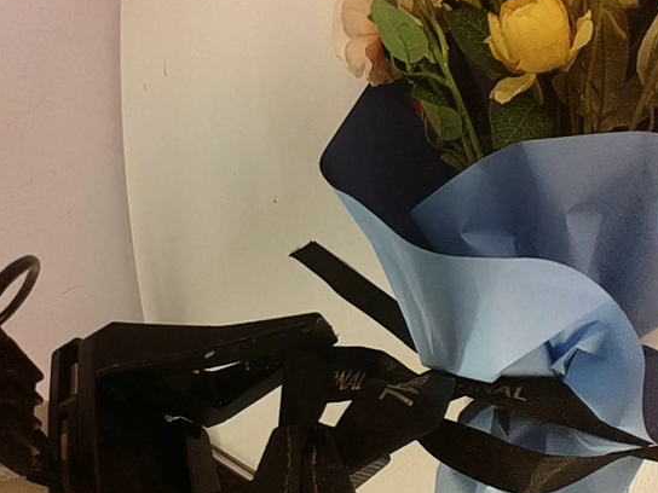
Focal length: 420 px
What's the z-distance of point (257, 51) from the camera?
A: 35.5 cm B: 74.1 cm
A
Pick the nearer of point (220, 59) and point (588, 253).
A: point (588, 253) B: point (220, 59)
A
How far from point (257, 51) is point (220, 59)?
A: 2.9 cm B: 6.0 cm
B
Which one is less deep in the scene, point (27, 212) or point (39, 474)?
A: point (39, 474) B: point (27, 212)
A
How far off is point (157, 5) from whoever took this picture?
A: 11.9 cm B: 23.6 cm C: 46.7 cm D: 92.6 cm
C
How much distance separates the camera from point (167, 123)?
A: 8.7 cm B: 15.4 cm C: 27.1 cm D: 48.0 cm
D
